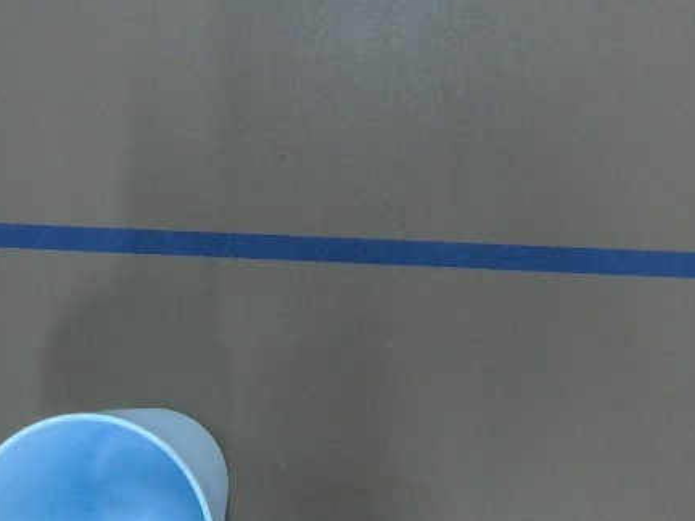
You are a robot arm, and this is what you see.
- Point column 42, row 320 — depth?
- about 29.6 centimetres
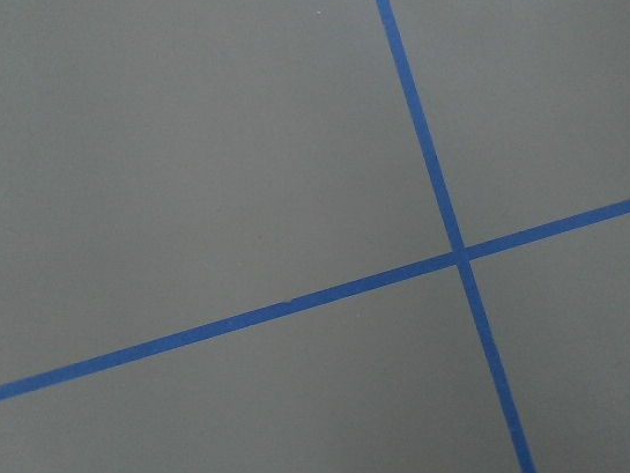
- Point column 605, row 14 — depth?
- about 43.1 centimetres
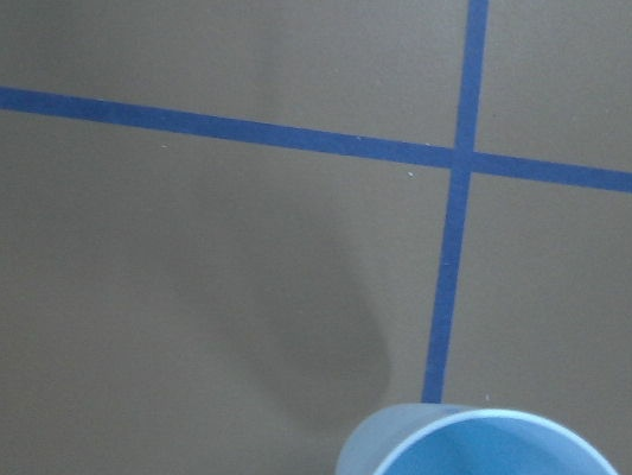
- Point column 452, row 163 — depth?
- about 25.2 centimetres
